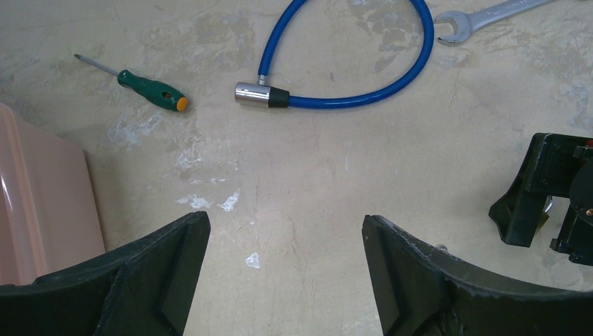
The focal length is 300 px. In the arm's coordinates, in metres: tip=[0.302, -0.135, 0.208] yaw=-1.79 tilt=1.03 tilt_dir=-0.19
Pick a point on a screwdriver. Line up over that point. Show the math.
Screwdriver: pixel (159, 94)
Going straight down, the gripper lands at: (297, 224)
Gap right in the picture ≈ -0.156 m
Gap up in the picture ≈ 0.142 m
Picture right, in the arm's axes = (cos(yaw), sin(yaw)) = (cos(-1.79), sin(-1.79)) = (-0.217, -0.976)
Picture up, in the arm's axes = (-sin(yaw), cos(yaw)) = (0.976, -0.217)
Move = gap right × picture right + gap up × picture up = -0.156 × (-0.217, -0.976) + 0.142 × (0.976, -0.217) = (0.172, 0.121) m
Goal = tip + move = (0.302, -0.135) + (0.172, 0.121) = (0.474, -0.014) m
Length of the move = √(0.172² + 0.121²) = 0.210 m
Lined up already (within 0.02 m)? 0.210 ≥ 0.02, so no
